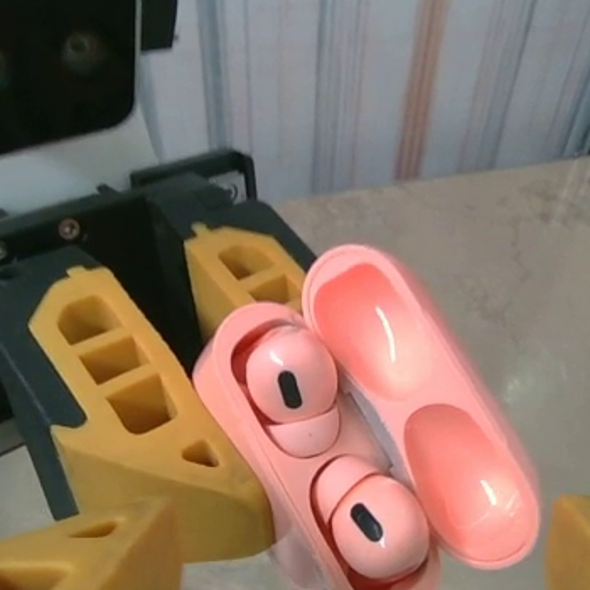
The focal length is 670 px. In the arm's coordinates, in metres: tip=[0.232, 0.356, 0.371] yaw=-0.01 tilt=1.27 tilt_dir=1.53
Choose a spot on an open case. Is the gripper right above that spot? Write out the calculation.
Open case: at (415, 410)
Where the gripper would land: (354, 570)
Offset right in the image ≈ 0.009 m
Offset up in the image ≈ 0.022 m
Image right, in the arm's axes = (cos(yaw), sin(yaw)) = (cos(-0.01), sin(-0.01)) = (1.000, -0.010)
Image up, in the arm's axes = (-sin(yaw), cos(yaw)) = (0.010, 1.000)
Move = offset right · image right + offset up · image up = 0.009 · (1.000, -0.010) + 0.022 · (0.010, 1.000) = (0.009, 0.022) m
Target = tip + move = (0.232, 0.356) + (0.009, 0.022) = (0.241, 0.378) m
Distance to move = √(0.009² + 0.022²) = 0.024 m
Lined up (within 0.02 m)? 0.024 ≥ 0.02, so no
